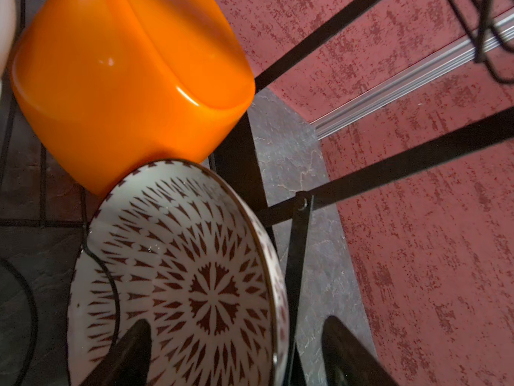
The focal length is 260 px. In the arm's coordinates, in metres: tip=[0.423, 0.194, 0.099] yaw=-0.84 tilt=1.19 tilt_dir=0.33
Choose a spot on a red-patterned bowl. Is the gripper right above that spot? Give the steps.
Red-patterned bowl: pixel (190, 293)
Spot straight below the gripper: (124, 342)
Offset right in the picture ≈ 0.014 m
Offset up in the picture ≈ 0.021 m
Picture right, in the arm's axes = (cos(yaw), sin(yaw)) = (cos(-0.84), sin(-0.84)) = (0.667, -0.745)
Picture up, in the arm's axes = (-sin(yaw), cos(yaw)) = (0.745, 0.667)
Move = offset right × picture right + offset up × picture up = 0.014 × (0.667, -0.745) + 0.021 × (0.745, 0.667) = (0.025, 0.004) m
Target = tip + move = (0.423, 0.194) + (0.025, 0.004) = (0.448, 0.198) m
Length of the move = √(0.025² + 0.004²) = 0.025 m
Lined up (within 0.02 m)? 0.025 ≥ 0.02, so no
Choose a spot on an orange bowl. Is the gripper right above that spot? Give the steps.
Orange bowl: pixel (127, 77)
Spot straight below the gripper: (124, 342)
Offset right in the picture ≈ -0.059 m
Offset up in the picture ≈ 0.080 m
Picture right, in the arm's axes = (cos(yaw), sin(yaw)) = (cos(-0.84), sin(-0.84)) = (0.667, -0.745)
Picture up, in the arm's axes = (-sin(yaw), cos(yaw)) = (0.745, 0.667)
Move = offset right × picture right + offset up × picture up = -0.059 × (0.667, -0.745) + 0.080 × (0.745, 0.667) = (0.020, 0.097) m
Target = tip + move = (0.423, 0.194) + (0.020, 0.097) = (0.443, 0.291) m
Length of the move = √(0.020² + 0.097²) = 0.099 m
Lined up (within 0.02 m)? 0.099 ≥ 0.02, so no
